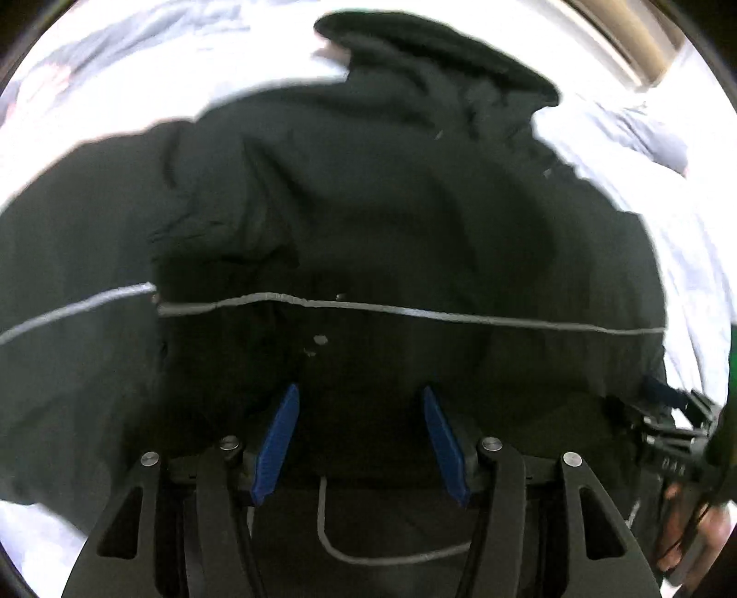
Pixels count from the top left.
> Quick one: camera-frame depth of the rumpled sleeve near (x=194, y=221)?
12.1 cm.
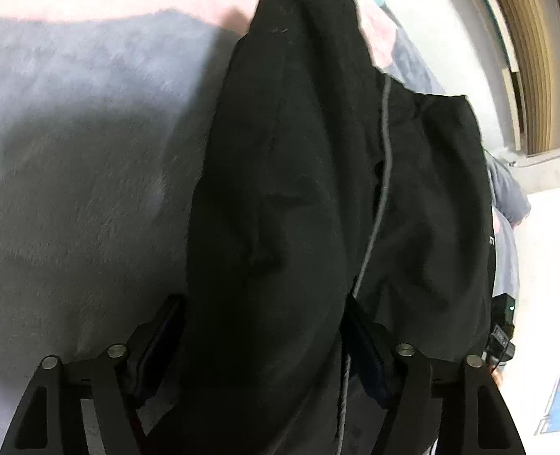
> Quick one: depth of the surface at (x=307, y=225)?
8.2 cm.
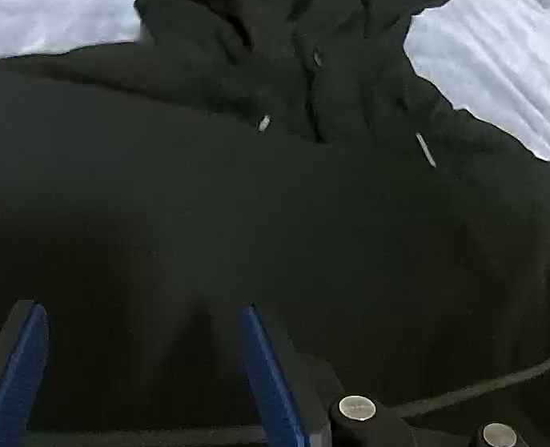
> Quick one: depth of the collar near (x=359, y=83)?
33.1 cm.
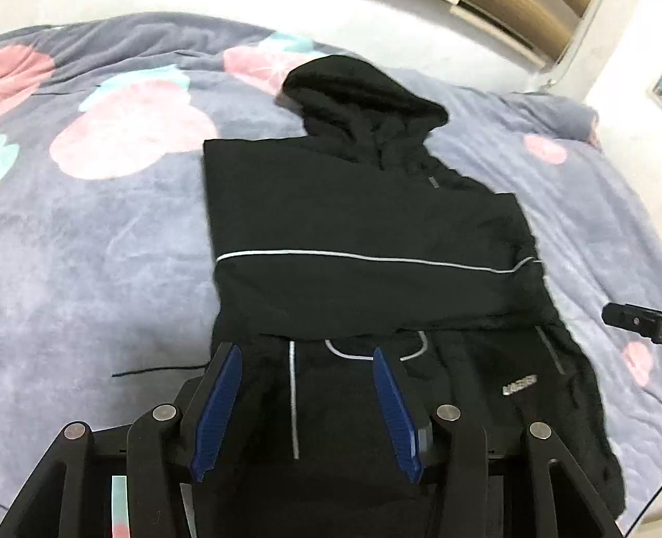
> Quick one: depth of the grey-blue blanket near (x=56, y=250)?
23.0 cm.
